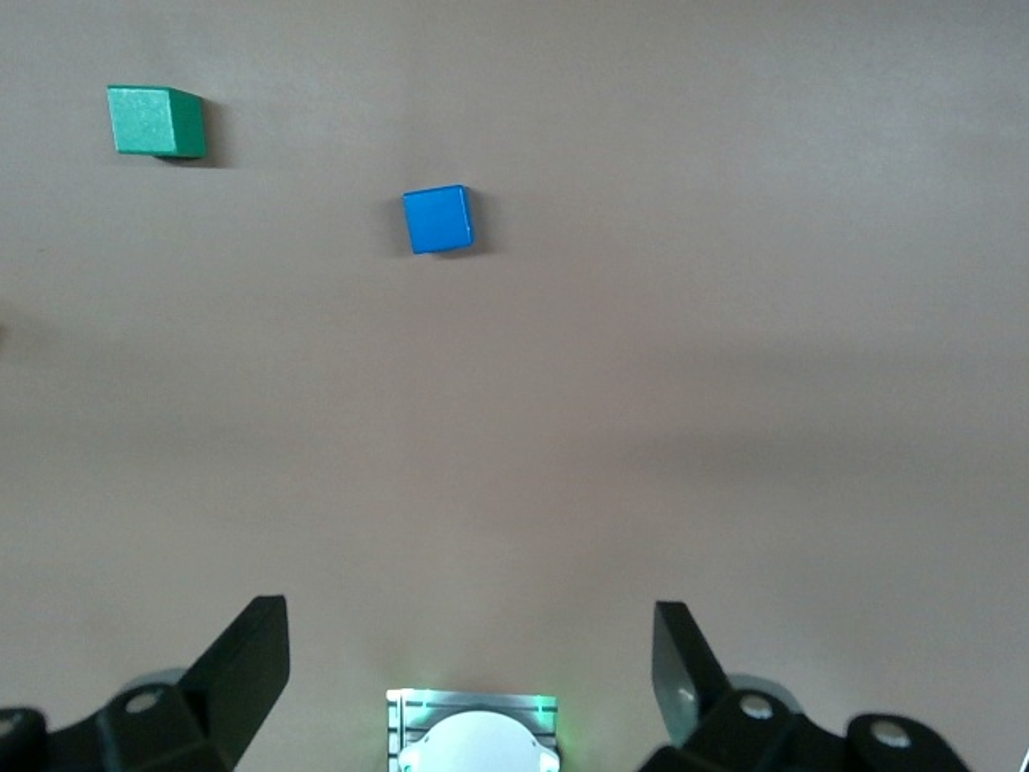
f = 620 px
Planning a pinch grasp on the small solid blue cube @ column 438, row 213: how wide is it, in cm? Digits only. Answer: 5.3
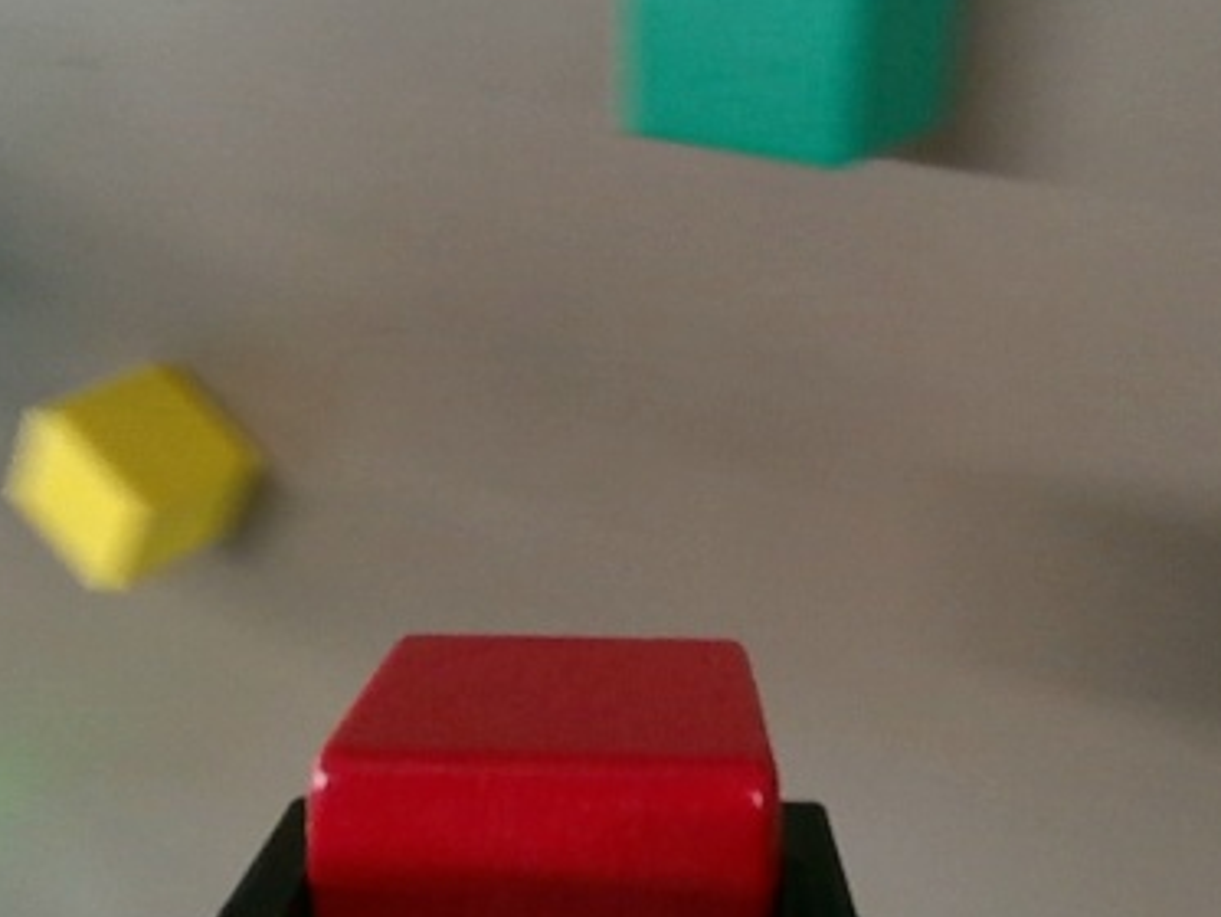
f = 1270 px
Planning a pinch grasp on the yellow cube: how wide is it, in cm? Digits only. Answer: 6.9
